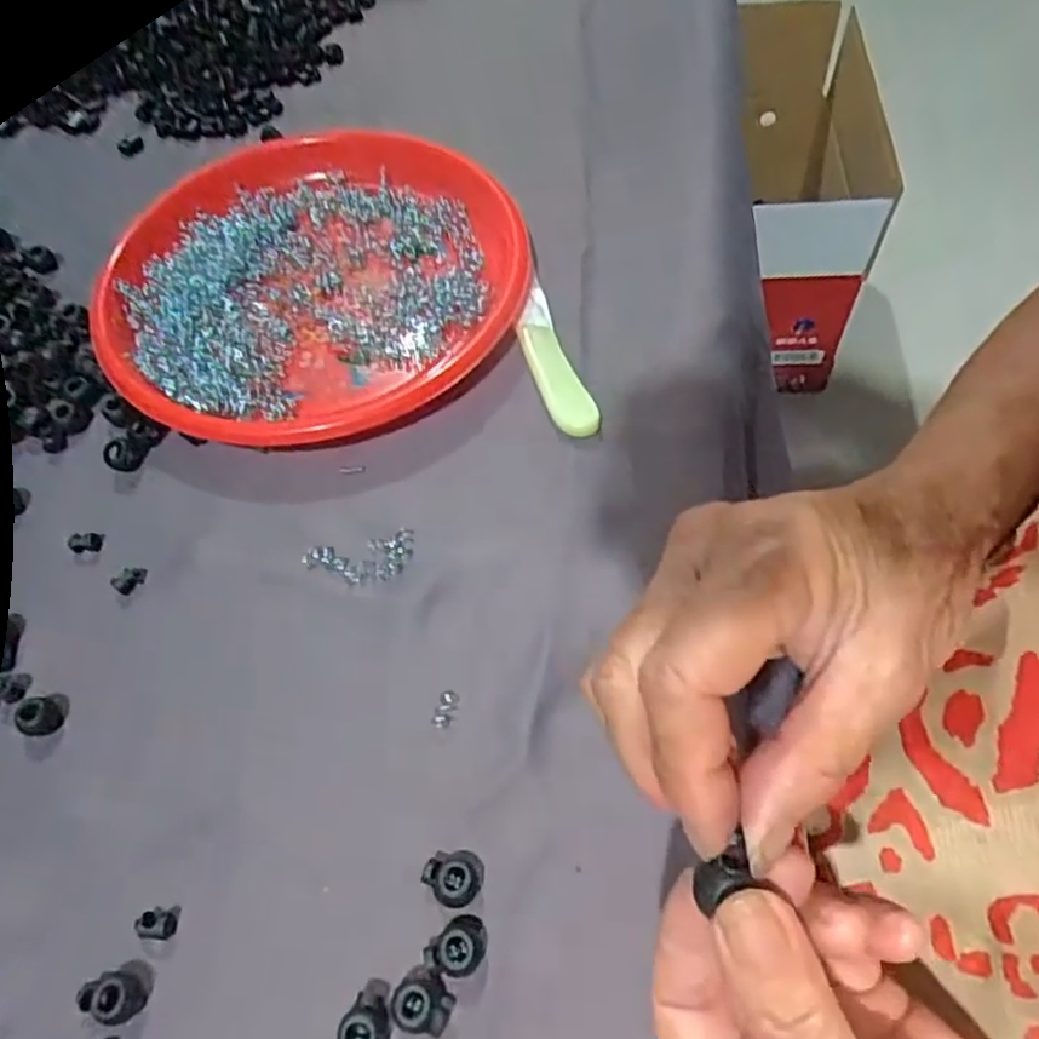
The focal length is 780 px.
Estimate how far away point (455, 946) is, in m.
0.26
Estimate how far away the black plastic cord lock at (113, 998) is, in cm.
26.6
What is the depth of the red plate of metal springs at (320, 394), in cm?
42.4
